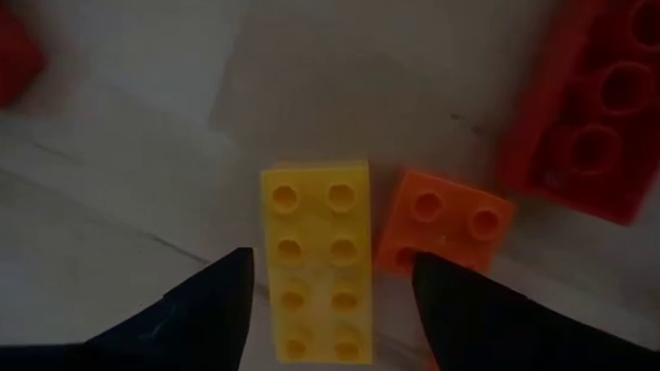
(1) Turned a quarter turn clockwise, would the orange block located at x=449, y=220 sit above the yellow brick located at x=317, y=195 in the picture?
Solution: No.
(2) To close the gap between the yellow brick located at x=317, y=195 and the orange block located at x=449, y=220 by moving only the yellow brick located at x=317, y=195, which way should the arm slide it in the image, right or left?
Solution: Right.
